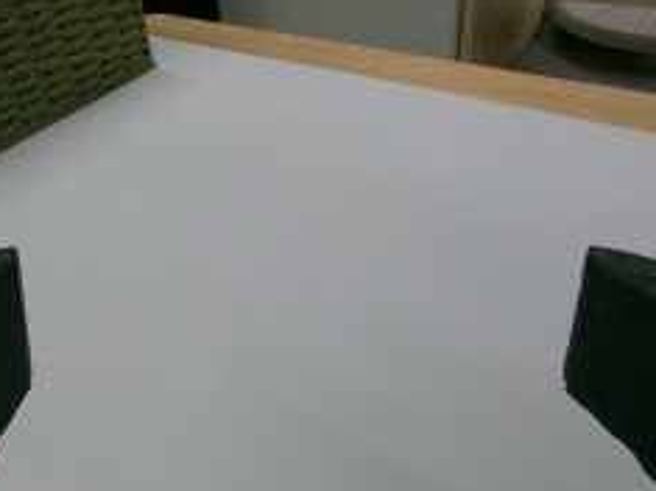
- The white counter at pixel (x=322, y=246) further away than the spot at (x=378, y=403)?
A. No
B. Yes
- B. Yes
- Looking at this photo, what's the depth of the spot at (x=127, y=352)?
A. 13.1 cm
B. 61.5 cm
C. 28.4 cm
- C. 28.4 cm
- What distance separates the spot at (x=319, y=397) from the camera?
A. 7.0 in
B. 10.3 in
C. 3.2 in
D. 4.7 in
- B. 10.3 in
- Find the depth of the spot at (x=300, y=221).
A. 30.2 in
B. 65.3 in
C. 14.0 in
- C. 14.0 in
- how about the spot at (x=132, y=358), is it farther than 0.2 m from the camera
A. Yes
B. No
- A. Yes
